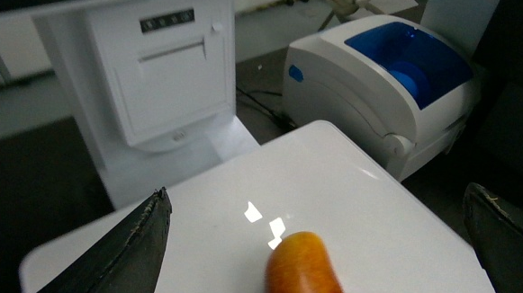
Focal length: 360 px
Image vertical correction to aim the fingers at the mango at (306,286): down
the mango at (306,286) distance along gripper axis: 8.7 centimeters
